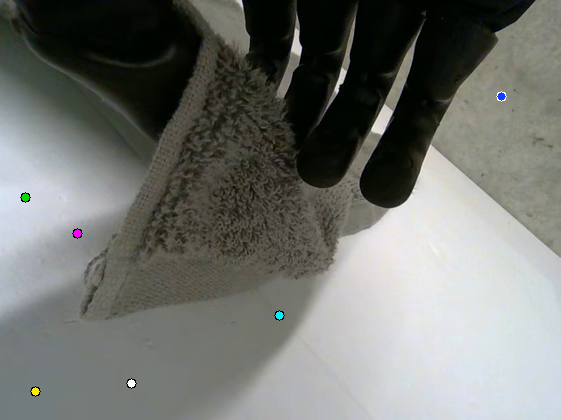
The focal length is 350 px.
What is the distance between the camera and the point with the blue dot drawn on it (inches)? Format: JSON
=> {"result_in": 20.9}
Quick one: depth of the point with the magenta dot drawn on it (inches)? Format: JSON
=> {"result_in": 5.0}
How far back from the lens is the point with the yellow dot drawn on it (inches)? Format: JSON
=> {"result_in": 3.6}
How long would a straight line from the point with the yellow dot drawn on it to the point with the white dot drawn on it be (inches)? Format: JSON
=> {"result_in": 1.0}
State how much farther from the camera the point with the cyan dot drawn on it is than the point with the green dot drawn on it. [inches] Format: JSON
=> {"result_in": 1.1}
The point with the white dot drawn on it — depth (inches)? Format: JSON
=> {"result_in": 4.1}
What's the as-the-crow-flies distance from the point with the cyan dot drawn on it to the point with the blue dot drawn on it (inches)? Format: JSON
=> {"result_in": 22.0}
